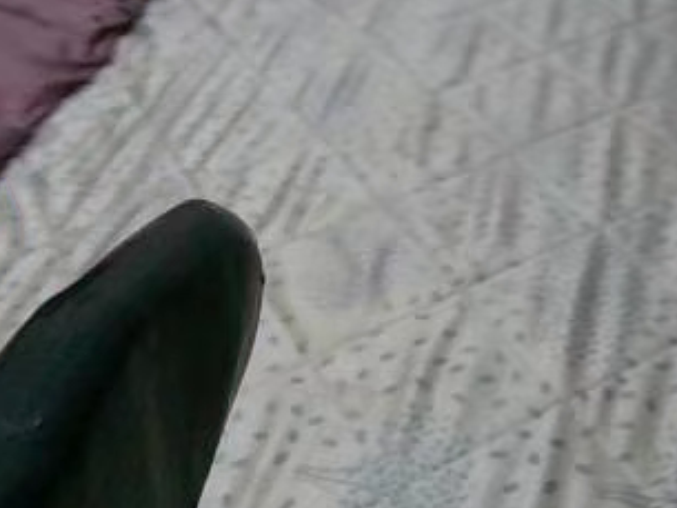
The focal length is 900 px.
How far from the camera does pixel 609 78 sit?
0.660 meters

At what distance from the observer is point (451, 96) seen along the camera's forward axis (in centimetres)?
67.3

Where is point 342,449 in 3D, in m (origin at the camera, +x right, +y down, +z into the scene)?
(0.004, 0.097, 0.459)

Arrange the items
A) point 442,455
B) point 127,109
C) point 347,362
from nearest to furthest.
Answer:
point 442,455
point 347,362
point 127,109

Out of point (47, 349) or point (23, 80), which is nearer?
point (47, 349)

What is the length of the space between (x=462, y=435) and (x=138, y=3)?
1.896 ft

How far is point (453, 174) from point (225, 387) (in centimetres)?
51.9

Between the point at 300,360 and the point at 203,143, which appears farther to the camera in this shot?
the point at 203,143

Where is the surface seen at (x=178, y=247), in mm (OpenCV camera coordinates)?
(-15, -1, 88)

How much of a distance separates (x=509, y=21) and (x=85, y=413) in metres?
0.727

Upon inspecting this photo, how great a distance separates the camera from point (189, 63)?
30.40 inches

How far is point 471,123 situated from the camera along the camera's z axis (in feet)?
2.109

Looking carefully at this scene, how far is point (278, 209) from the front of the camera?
606 mm

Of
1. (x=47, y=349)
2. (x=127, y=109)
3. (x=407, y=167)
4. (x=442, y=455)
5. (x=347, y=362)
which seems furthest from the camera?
(x=127, y=109)

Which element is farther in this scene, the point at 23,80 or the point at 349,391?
the point at 23,80

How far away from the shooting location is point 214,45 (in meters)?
0.788

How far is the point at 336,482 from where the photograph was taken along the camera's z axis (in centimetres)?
44.6

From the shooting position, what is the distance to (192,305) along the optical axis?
0.280 feet

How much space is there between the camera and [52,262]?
0.612 m

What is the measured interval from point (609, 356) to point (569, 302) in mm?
44

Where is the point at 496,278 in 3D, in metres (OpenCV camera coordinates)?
(0.094, 0.015, 0.525)

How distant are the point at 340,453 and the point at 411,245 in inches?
6.02

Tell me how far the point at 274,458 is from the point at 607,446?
0.165 meters
